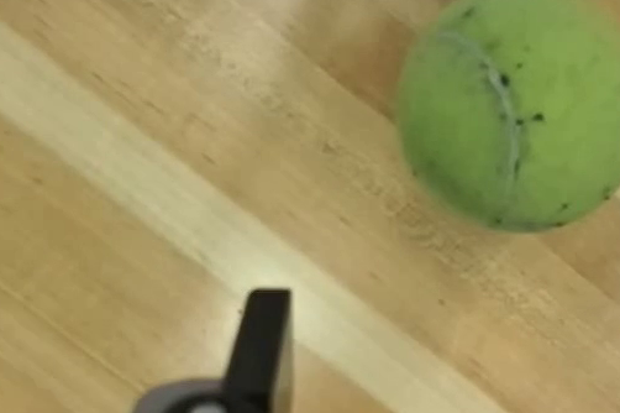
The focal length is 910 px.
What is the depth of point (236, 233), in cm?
29.7
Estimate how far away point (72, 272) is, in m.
0.310
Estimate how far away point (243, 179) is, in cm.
29.0
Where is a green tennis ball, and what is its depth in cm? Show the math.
Pixel: (525, 108)
Edges: (433, 22), (614, 193)
Size in the image = √((614 - 433)² + (193 - 22)²) = 249 px
Physical size ≈ 6.0 cm
Depth = focal length × physical size / size in the image = 910 × 6.0 / 249 = 21.9 cm
